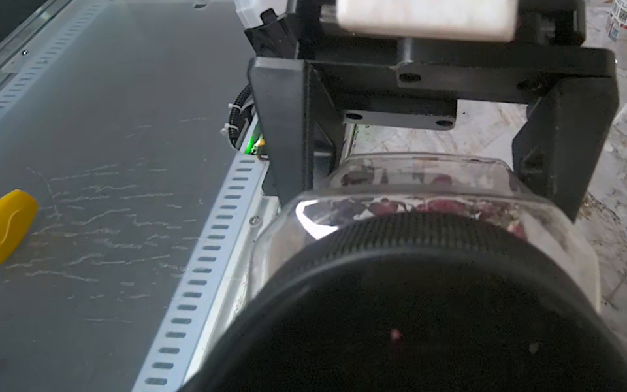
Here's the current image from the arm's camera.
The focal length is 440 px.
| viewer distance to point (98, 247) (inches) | 20 |
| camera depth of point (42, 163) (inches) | 23 |
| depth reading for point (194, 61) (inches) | 26 |
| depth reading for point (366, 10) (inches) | 3 |
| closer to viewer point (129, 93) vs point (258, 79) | point (258, 79) |
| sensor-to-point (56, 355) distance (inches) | 17 |
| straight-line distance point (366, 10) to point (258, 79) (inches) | 3 |
